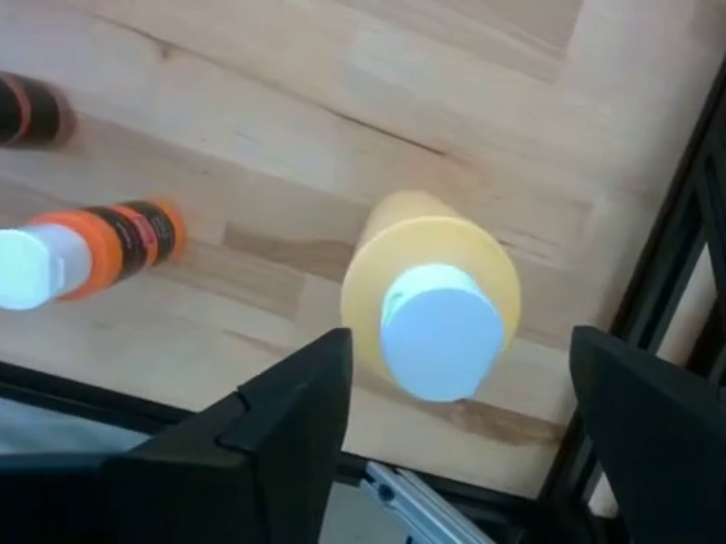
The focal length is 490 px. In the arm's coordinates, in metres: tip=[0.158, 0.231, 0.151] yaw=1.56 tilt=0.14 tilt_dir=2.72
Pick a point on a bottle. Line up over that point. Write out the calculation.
Bottle: pixel (61, 257)
Where the gripper would land: (474, 352)
Error right in the picture ≈ -0.127 m
Error up in the picture ≈ 0.010 m
Picture right, in the arm's axes = (cos(yaw), sin(yaw)) = (cos(1.56), sin(1.56)) = (0.011, 1.000)
Picture up, in the arm's axes = (-sin(yaw), cos(yaw)) = (-1.000, 0.011)
Move = error right × picture right + error up × picture up = -0.127 × (0.011, 1.000) + 0.010 × (-1.000, 0.011) = (-0.011, -0.127) m
Goal = tip + move = (0.158, 0.231) + (-0.011, -0.127) = (0.147, 0.104) m
Length of the move = √((-0.011)² + (-0.127)²) = 0.127 m
Lined up to begin with (within 0.02 m)? 0.127 ≥ 0.02, so no
